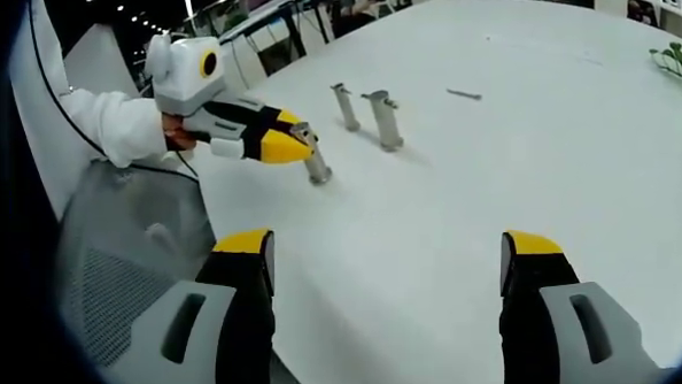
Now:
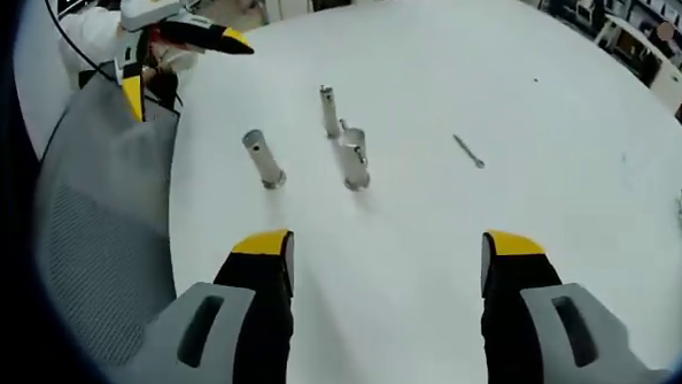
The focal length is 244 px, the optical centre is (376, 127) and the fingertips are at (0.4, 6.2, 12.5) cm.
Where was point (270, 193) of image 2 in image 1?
[324, 187]
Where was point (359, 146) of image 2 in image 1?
[384, 97]
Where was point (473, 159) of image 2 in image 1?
[471, 97]
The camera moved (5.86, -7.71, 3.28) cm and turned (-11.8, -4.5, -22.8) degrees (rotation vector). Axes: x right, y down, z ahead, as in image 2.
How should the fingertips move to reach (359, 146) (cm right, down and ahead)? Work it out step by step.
Same point in image 1: (384, 97)
Lens distortion: small
Without the rotation = (384, 97) rotated by (11.8, 4.5, 22.8) degrees = (426, 55)
Parallax in y = 55 - 146 = -91 px
Pixels from centre = 55 - 127 = -72 px
Depth = (focal length * move down - pixels from centre * move ahead) / parallax = (244 * (-7.71) - (-72) * 3.28) / (-91) = (-1881.24 - (-236.16)) / (-91) = -1645.08 / (-91) = 18.1 cm
Right of the camera = (x - centre x) * depth / focal length = (359 - 376) * 18.1 / 244 = -1.3 cm
Down from the camera = (y - centre y) * depth / focal length = (146 - 127) * 18.1 / 244 = 1.4 cm
From the fingertips = (right, down, depth) - fingertips = (-1.3, 1.4, 18.1) - (0.4, 6.2, 12.5) = (-1.7, -4.8, 5.6) cm
Between the fingers? no
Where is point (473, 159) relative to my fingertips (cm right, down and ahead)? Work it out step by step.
Same point in image 1: (471, 97)
Lens distortion: small
Without the rotation = (471, 97) rotated by (11.8, 4.5, 22.8) degrees = (512, 90)
Parallax in y = 90 - 159 = -69 px
Pixels from centre = 90 - 127 = -37 px
Depth = (focal length * move down - pixels from centre * move ahead) / parallax = (244 * (-7.71) - (-37) * 3.28) / (-69) = (-1881.24 - (-121.36)) / (-69) = -1759.88 / (-69) = 25.5 cm
Right of the camera ~ 10.8 cm
Down from the camera ~ 3.5 cm
From the fingertips = (right, down, depth) - fingertips = (10.8, 3.5, 25.5) - (0.4, 6.2, 12.5) = (10.4, -2.7, 13.0) cm
Between the fingers? no
